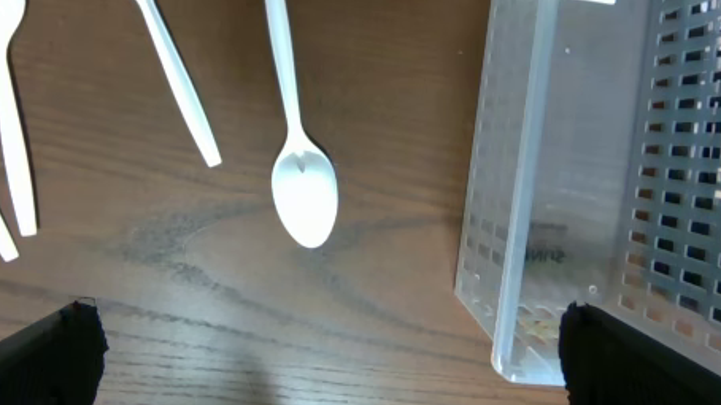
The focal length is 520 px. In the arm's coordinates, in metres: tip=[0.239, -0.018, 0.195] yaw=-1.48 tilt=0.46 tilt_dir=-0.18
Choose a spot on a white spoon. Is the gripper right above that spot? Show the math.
White spoon: pixel (302, 170)
Going straight down, the gripper lands at: (277, 204)
Gap right in the image ≈ 0.014 m
Gap up in the image ≈ 0.020 m
Image right, in the arm's axes = (cos(yaw), sin(yaw)) = (cos(-1.48), sin(-1.48)) = (0.091, -0.996)
Image up, in the arm's axes = (-sin(yaw), cos(yaw)) = (0.996, 0.091)
Move = gap right × image right + gap up × image up = 0.014 × (0.091, -0.996) + 0.020 × (0.996, 0.091) = (0.021, -0.012) m
Target = tip + move = (0.239, -0.018) + (0.021, -0.012) = (0.260, -0.030) m
Length of the move = √(0.021² + (-0.012)²) = 0.024 m
Lined up (within 0.02 m)? 0.024 ≥ 0.02, so no
